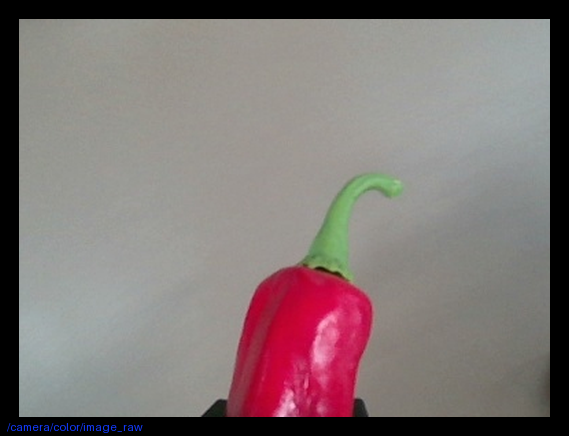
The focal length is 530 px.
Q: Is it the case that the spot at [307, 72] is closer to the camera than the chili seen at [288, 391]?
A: no
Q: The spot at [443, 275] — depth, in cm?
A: 40.9 centimeters
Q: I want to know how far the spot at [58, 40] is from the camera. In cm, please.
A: 41.2 centimeters
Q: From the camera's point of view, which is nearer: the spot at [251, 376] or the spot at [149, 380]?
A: the spot at [251, 376]
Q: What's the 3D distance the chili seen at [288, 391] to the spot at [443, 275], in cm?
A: 31.7 centimeters
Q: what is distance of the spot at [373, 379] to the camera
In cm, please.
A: 40.4 centimeters
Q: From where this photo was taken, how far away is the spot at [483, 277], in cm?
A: 40.9 centimeters
